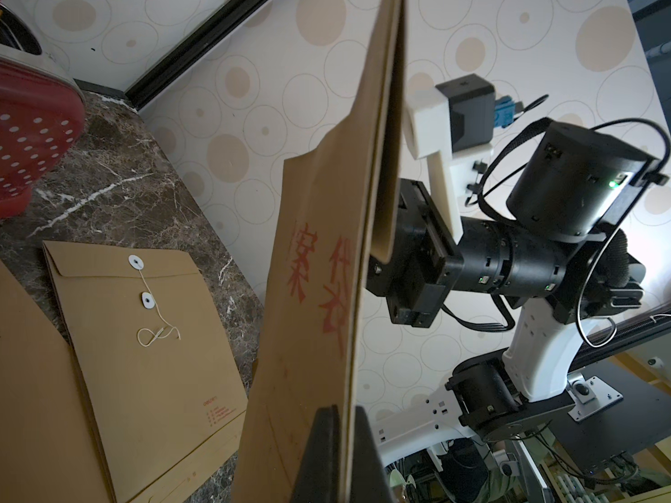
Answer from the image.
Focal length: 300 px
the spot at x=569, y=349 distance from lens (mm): 303
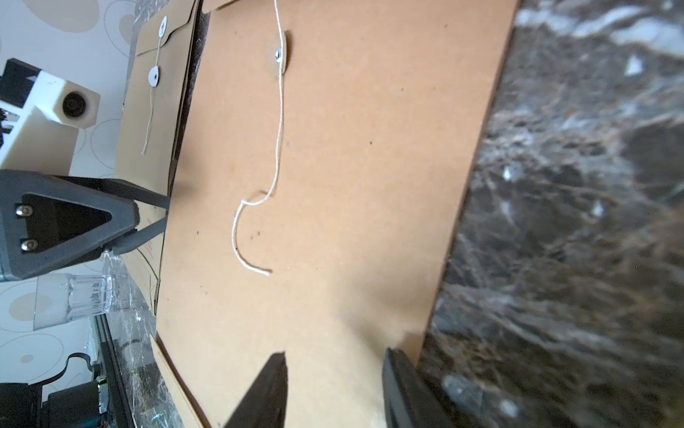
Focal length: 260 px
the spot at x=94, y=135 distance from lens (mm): 536
